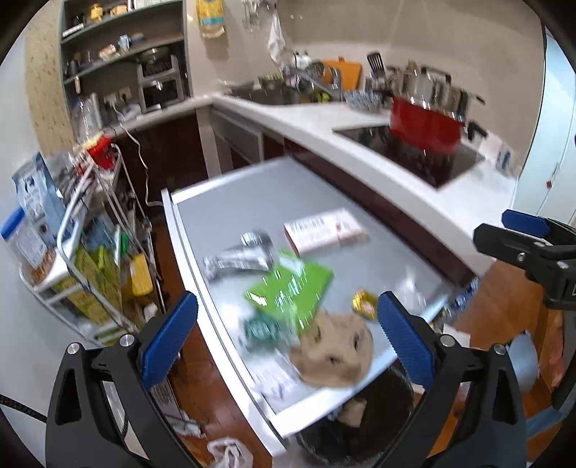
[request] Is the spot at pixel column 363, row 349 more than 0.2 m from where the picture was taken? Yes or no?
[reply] Yes.
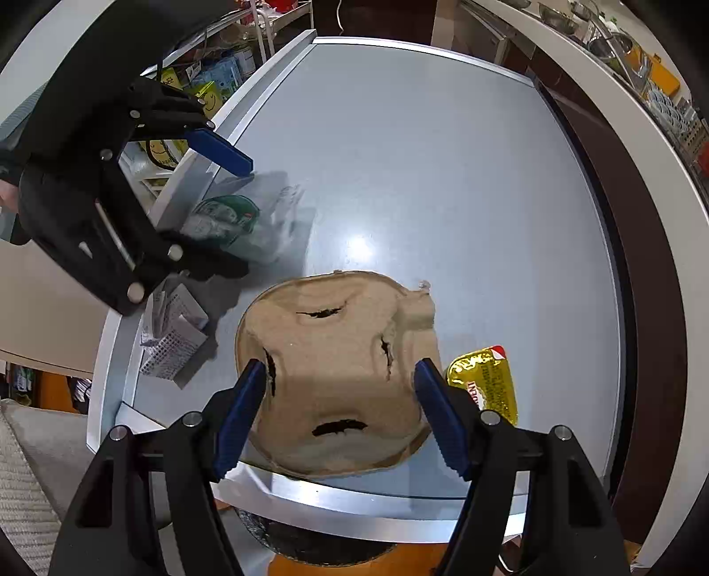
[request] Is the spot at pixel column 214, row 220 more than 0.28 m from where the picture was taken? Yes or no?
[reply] No.
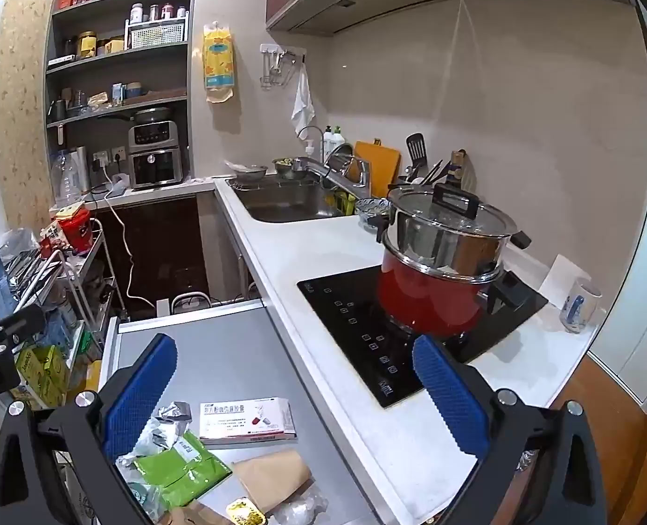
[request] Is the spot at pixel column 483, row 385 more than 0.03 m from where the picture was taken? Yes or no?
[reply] Yes.
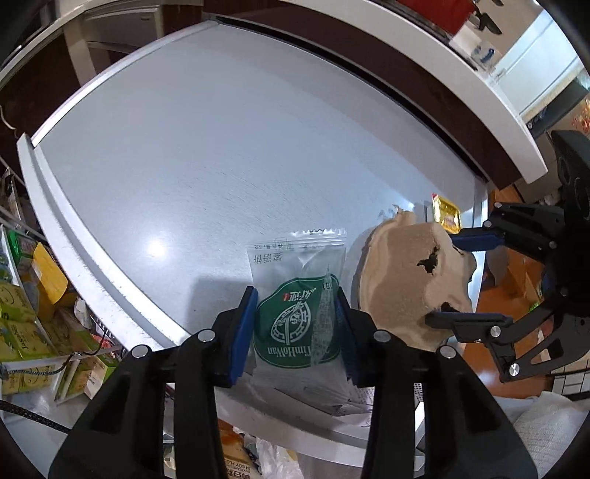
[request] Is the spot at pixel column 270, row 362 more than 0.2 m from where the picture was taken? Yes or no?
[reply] No.
